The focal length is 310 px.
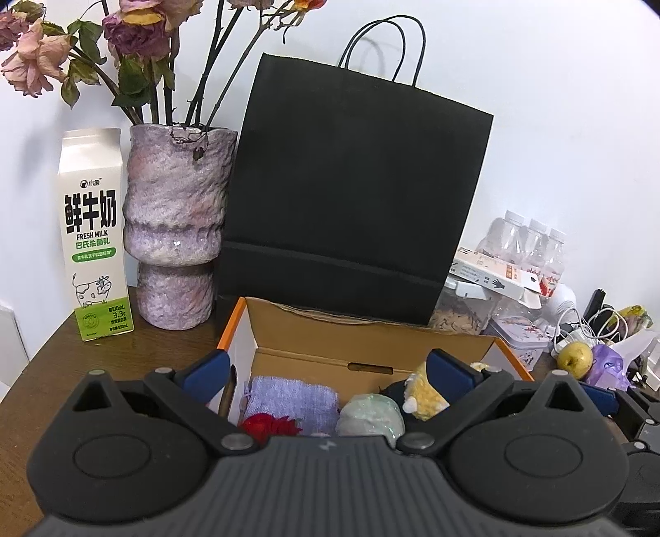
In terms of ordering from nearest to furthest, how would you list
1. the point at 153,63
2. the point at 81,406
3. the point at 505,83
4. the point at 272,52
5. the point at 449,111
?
the point at 81,406, the point at 153,63, the point at 449,111, the point at 272,52, the point at 505,83

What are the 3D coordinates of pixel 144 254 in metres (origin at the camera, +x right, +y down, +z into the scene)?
(-0.190, -0.021, 0.278)

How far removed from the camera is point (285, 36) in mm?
310

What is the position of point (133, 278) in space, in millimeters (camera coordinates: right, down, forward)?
(-264, 5, 357)

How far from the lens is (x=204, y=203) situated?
290mm

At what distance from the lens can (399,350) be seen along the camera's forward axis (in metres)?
0.354

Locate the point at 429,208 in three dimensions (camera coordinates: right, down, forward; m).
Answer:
(0.105, -0.069, 0.304)

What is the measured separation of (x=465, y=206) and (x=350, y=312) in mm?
175

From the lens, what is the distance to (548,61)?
0.325m

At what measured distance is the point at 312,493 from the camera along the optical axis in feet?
0.147

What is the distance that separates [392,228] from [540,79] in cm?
40.0

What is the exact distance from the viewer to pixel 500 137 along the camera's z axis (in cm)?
38.7

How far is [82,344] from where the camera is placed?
0.266m

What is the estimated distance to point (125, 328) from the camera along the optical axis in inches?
12.02

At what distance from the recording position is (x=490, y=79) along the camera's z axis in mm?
346

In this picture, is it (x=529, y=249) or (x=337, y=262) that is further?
(x=529, y=249)

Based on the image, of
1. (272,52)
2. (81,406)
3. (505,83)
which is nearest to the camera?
(81,406)

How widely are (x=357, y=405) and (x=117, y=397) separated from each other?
0.202 m

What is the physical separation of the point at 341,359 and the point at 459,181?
0.241m

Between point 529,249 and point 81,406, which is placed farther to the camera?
point 529,249

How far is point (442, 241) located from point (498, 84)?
0.954 ft

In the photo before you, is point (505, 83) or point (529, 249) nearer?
point (505, 83)

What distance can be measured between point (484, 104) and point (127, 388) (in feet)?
1.657
